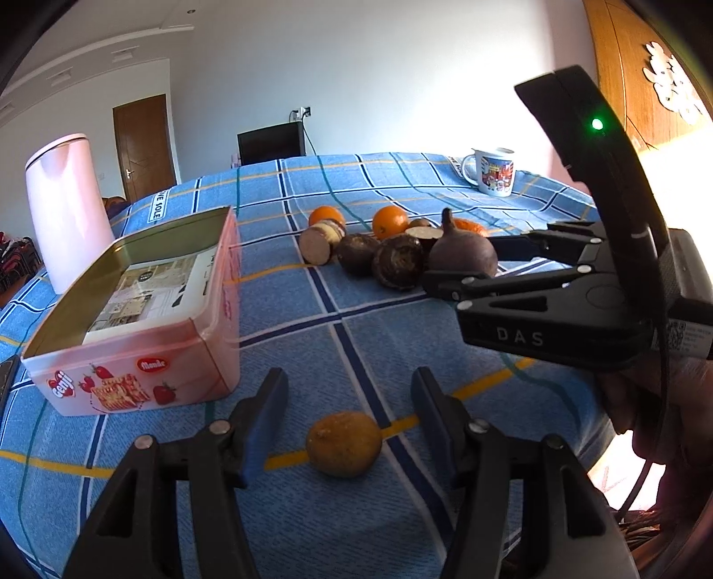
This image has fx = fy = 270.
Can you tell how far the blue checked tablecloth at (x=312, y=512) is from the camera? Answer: 7.5 cm
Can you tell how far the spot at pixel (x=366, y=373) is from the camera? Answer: 13.0 cm
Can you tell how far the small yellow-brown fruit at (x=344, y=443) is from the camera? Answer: 8.1 cm
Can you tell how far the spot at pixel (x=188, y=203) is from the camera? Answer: 38.7 cm
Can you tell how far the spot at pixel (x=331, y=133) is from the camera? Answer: 147.7 cm
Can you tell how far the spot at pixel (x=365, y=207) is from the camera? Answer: 35.8 cm
